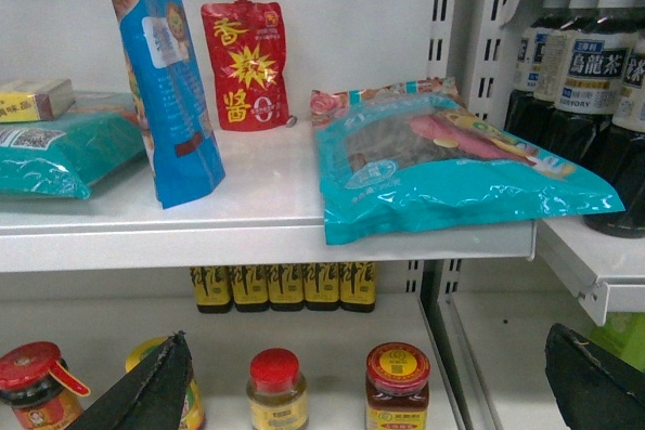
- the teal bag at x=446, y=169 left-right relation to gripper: Right
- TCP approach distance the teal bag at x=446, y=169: 229mm
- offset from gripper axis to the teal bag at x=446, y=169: 82mm right, 36mm down
